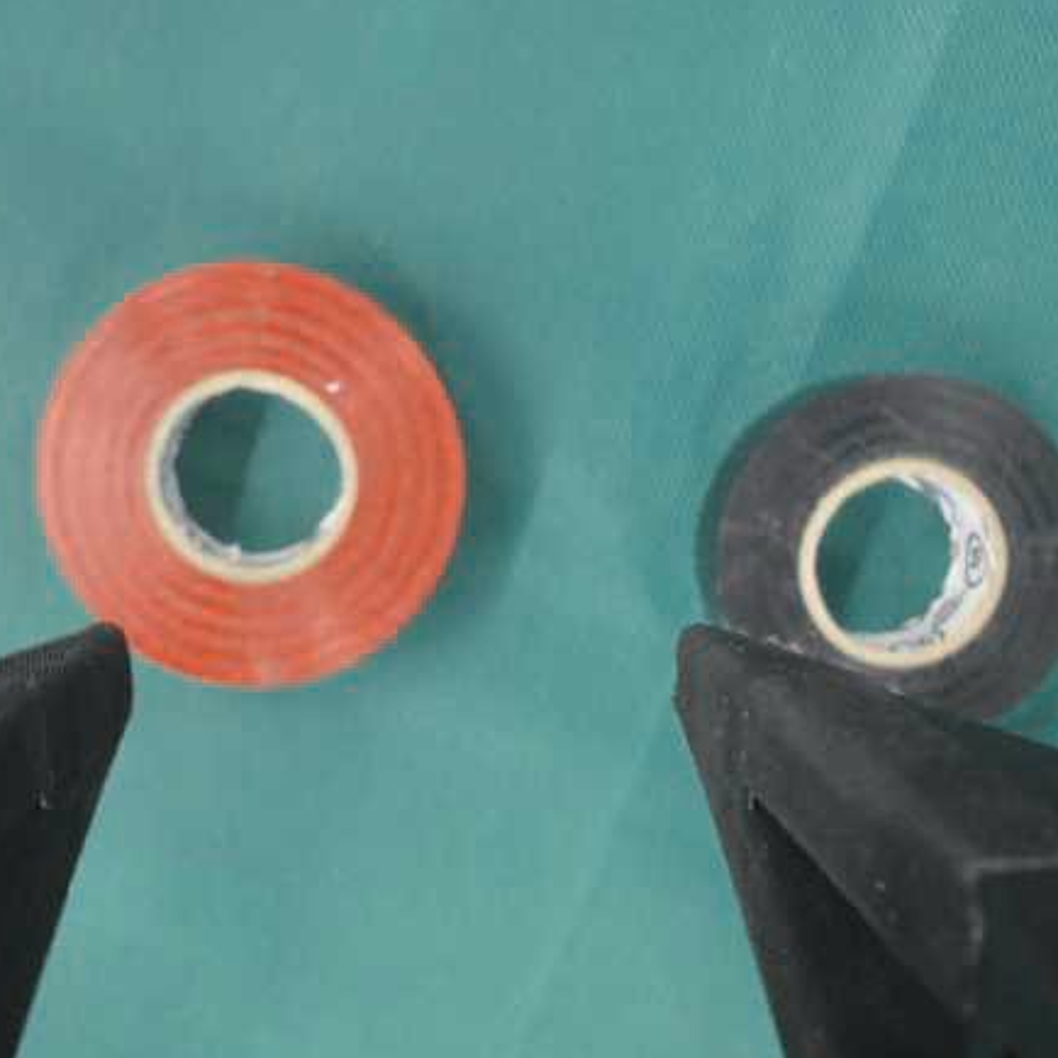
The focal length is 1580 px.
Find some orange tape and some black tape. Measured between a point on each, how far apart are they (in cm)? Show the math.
Orange tape: pixel (408, 513), depth ≈ 27.0 cm
Black tape: pixel (766, 539), depth ≈ 27.2 cm
Difference in the image plane ≈ 6.2 cm
Depth difference = 27.2 - 27.0 = 0.2 cm
Straight-line distance = sqrt(difference in the image plane^2 + depth difference^2) = sqrt(6.2^2 + 0.2^2) = 6.2 cm
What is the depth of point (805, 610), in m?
0.274
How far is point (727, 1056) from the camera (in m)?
0.308
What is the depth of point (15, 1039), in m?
0.126
